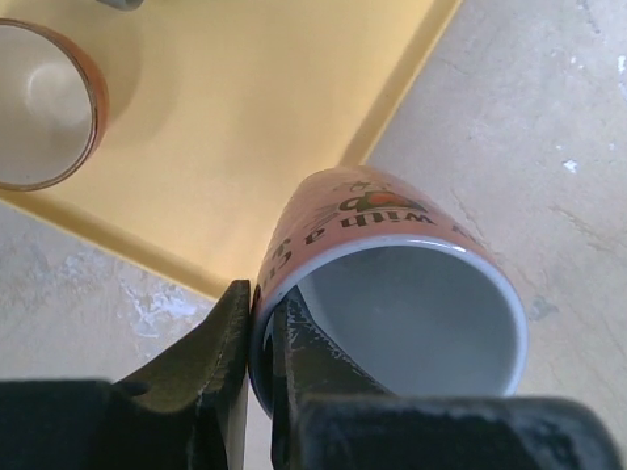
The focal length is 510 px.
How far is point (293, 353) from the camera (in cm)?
9.0
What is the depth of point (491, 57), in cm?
24.8
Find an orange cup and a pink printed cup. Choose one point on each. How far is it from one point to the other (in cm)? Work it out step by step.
Orange cup: at (15, 96), depth ≈ 23.3 cm
Pink printed cup: at (396, 281), depth ≈ 17.5 cm
Difference across the image ≈ 18.1 cm
Depth difference = 23.3 - 17.5 = 5.8 cm
Straight-line distance = √(difference across the image² + depth difference²) = √(18.1² + 5.8²) = 19.0 cm
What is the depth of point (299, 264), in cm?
11.6
